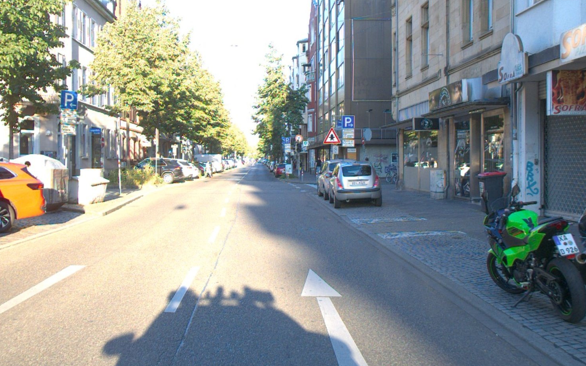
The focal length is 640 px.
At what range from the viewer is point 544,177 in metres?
17.1

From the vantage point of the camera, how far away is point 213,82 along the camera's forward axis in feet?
246

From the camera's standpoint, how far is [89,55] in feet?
155

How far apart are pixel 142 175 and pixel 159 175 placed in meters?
1.05

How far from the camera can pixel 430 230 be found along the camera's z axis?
1473cm

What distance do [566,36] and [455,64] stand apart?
1064 centimetres

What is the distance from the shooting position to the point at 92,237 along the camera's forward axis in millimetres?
13049

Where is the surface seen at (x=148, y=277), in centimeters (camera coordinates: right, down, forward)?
(-195, 122, 858)

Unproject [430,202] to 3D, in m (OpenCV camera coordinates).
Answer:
(4.74, 0.64, 22.22)

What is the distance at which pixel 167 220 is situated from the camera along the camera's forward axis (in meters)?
17.1

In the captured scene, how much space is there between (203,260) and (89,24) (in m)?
41.4

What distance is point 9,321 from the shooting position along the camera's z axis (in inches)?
243

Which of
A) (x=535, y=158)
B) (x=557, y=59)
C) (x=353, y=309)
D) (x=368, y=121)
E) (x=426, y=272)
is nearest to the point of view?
(x=353, y=309)

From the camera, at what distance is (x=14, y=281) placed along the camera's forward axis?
8244mm

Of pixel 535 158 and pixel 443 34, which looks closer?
pixel 535 158

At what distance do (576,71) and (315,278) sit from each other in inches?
319

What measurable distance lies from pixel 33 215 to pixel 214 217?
528 centimetres

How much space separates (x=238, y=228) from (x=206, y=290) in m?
7.29

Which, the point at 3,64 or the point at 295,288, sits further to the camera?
the point at 3,64

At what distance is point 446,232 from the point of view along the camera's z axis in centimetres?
1408

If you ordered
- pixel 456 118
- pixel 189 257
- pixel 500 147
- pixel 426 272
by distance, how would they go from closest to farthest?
pixel 426 272, pixel 189 257, pixel 500 147, pixel 456 118

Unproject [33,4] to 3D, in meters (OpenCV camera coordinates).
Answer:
(-6.02, -3.95, 14.48)
